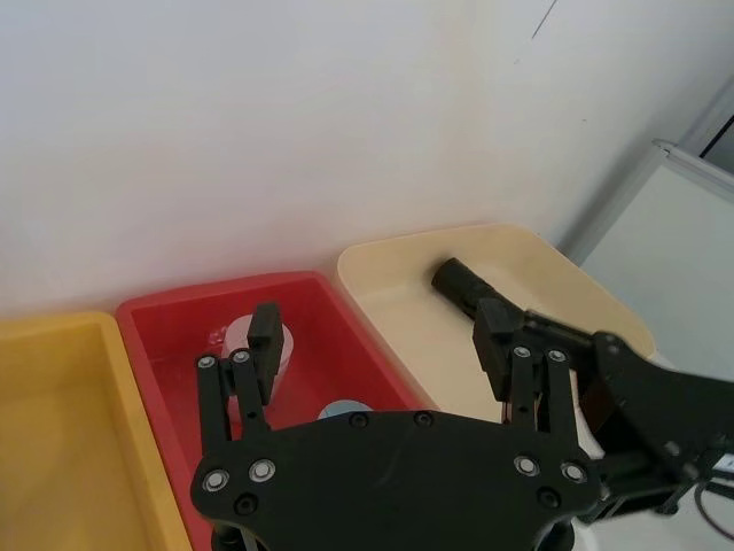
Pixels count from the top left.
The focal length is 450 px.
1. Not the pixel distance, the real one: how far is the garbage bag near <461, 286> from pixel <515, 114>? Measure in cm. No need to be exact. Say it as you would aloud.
twenty-three centimetres
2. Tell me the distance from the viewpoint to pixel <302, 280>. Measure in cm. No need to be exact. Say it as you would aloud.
forty-four centimetres
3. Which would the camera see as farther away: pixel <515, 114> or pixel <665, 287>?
pixel <665, 287>
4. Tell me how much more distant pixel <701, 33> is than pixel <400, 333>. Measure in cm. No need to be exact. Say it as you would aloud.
seventeen centimetres
